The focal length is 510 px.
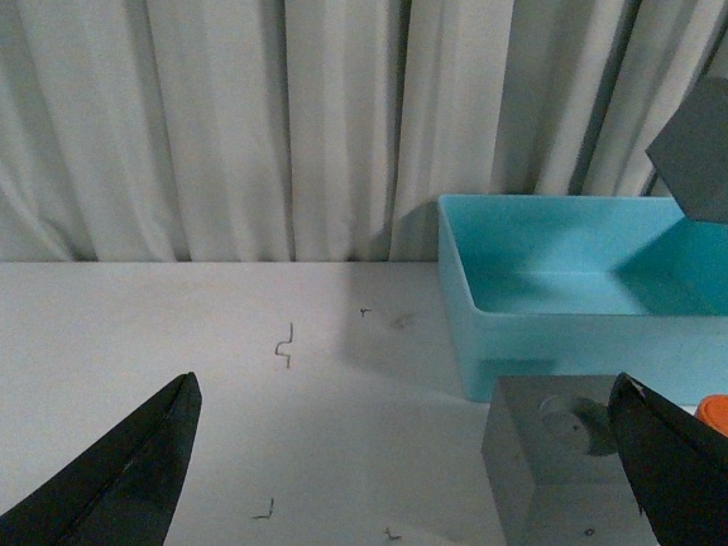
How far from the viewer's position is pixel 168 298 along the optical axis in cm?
57.6

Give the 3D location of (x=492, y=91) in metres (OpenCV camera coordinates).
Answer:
(0.134, -0.189, 0.529)

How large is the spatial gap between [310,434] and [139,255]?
35.9cm

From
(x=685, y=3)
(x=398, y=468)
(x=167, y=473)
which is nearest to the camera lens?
(x=167, y=473)

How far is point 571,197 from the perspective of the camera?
0.589 m

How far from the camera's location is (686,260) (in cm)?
61.3

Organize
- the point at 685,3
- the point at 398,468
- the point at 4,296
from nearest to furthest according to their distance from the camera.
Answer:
the point at 398,468 < the point at 685,3 < the point at 4,296

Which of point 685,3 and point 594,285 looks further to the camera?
point 594,285

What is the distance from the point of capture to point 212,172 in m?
0.567

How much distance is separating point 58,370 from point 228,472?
21.9 cm

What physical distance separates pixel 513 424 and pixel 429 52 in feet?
1.163

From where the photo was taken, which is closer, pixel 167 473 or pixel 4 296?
pixel 167 473

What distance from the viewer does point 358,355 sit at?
50.1 cm

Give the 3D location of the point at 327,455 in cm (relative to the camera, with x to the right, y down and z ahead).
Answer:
(-2.9, 14.5, 39.9)

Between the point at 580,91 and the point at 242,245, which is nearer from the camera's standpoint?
the point at 580,91

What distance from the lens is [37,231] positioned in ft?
1.976

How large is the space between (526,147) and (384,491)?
41.2 centimetres

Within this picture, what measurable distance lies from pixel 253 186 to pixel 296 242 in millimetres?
91

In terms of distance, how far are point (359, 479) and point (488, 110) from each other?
39.0 cm

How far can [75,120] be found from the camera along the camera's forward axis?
52.2cm

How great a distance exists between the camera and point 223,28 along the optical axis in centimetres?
48.4

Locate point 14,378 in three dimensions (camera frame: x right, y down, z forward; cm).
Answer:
(-33.1, 10.0, 46.4)

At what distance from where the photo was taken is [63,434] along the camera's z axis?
1.349 feet
